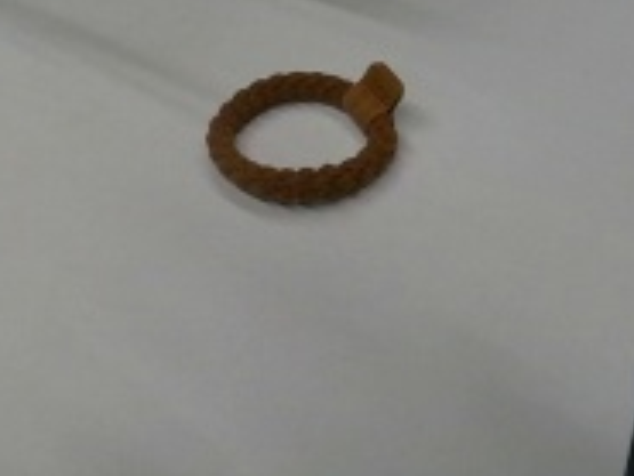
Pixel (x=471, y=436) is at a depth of 16.1 centimetres.
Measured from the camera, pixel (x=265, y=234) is 20.1 centimetres away.
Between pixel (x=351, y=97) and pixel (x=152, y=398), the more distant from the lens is pixel (x=351, y=97).
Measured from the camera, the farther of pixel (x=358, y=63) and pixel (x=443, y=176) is pixel (x=358, y=63).
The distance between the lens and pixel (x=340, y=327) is 18.0 centimetres.
